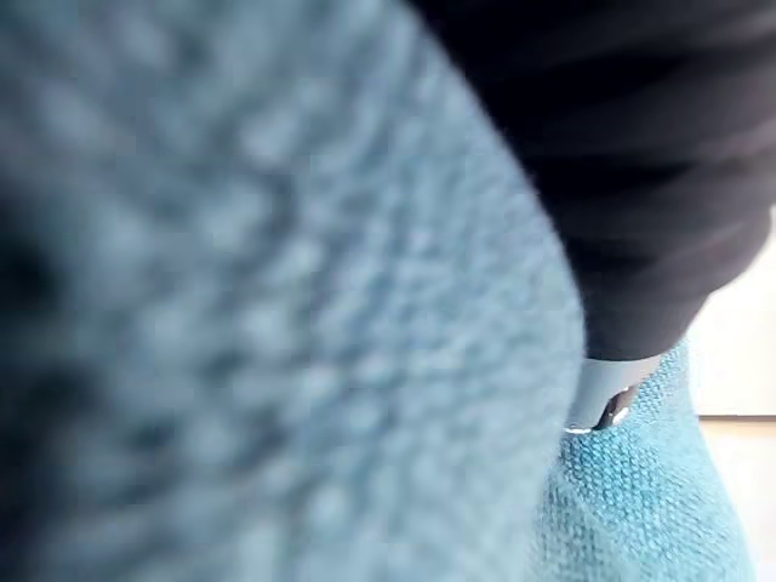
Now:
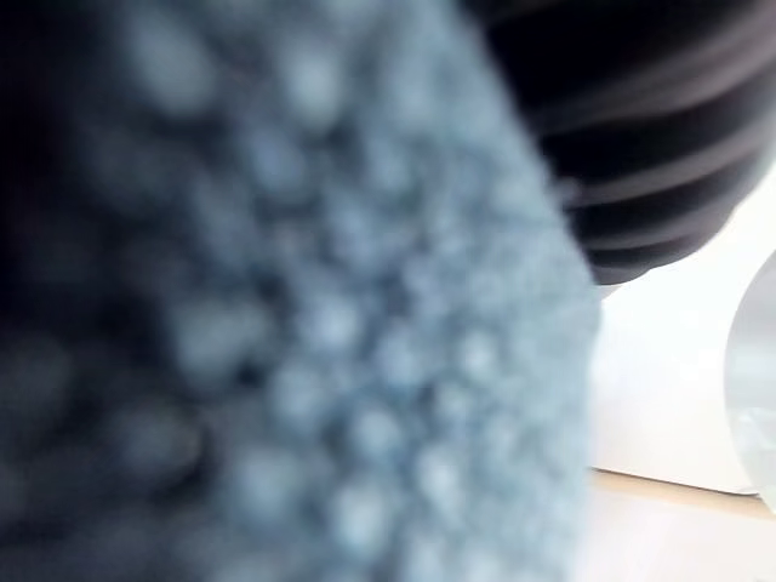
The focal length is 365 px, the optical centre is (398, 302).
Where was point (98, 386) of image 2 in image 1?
on the gripper
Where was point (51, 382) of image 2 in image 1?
on the gripper
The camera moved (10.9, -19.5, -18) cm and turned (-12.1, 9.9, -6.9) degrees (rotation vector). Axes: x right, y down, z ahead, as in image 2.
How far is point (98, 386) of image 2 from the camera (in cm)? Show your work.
In image 1: it moves with the camera, so can't triangulate
Depth ~ 3.2 cm
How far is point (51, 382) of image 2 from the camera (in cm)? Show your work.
In image 1: it moves with the camera, so can't triangulate
Depth ~ 3.0 cm
